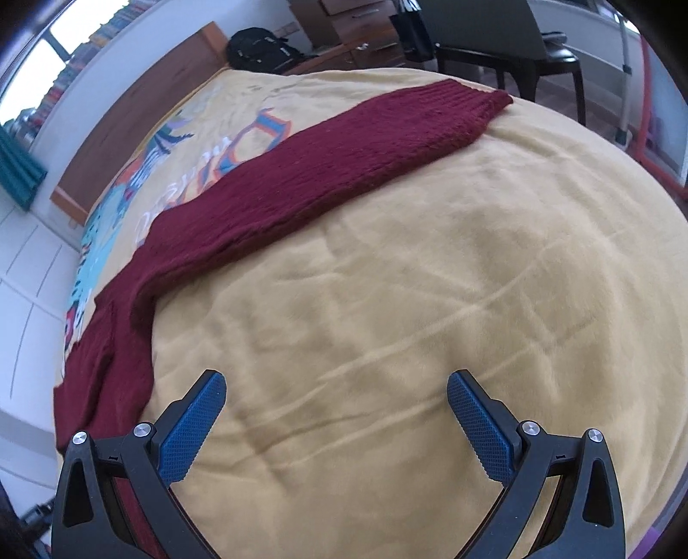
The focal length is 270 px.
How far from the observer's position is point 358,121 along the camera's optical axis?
0.215 m

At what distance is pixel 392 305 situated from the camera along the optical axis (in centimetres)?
13.3

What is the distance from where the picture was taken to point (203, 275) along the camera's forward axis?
0.662 feet

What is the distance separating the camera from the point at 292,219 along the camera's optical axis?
0.575ft

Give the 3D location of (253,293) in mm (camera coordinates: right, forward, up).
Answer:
(-58, 173, 0)

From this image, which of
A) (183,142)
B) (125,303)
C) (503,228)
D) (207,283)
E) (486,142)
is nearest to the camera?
(503,228)

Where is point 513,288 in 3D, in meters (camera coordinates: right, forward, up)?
(0.082, 0.106, 0.003)

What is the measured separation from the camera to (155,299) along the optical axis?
212 mm

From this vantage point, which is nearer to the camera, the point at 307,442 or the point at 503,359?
the point at 503,359

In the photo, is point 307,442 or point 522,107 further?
point 522,107

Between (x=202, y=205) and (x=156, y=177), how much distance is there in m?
0.604

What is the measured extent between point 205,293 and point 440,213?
0.181 m

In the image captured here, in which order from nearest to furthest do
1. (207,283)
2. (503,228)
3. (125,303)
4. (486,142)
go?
(503,228) → (486,142) → (207,283) → (125,303)

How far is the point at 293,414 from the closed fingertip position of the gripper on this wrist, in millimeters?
38

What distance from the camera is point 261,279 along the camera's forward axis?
17.5 centimetres

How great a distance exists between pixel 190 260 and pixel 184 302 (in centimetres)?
3.8

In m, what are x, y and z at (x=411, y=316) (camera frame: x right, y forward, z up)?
(0.036, 0.127, -0.011)

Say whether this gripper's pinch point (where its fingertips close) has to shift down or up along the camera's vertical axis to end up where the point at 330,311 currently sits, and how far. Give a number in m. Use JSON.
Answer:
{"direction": "up", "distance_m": 0.027}

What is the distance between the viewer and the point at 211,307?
7.35 inches

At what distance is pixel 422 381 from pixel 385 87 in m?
0.339

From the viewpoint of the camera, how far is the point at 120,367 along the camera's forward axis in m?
0.206

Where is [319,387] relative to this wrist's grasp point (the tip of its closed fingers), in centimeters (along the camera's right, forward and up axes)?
(-1.1, 0.2, -1.2)

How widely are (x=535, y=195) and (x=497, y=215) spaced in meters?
0.033

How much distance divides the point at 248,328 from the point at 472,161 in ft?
0.619

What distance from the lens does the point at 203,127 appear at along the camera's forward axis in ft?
2.234

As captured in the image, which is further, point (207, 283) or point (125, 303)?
point (125, 303)

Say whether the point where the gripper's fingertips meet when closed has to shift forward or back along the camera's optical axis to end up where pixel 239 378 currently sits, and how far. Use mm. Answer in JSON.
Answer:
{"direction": "forward", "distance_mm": 23}
